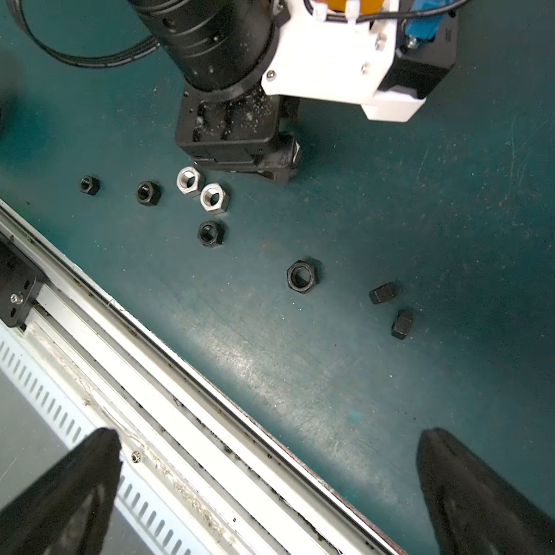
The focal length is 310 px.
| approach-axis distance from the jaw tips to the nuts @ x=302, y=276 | 174 millimeters |
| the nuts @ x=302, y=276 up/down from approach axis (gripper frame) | 34 millimeters down |
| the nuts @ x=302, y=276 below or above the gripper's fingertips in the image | above |
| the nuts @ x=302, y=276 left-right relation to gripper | right |
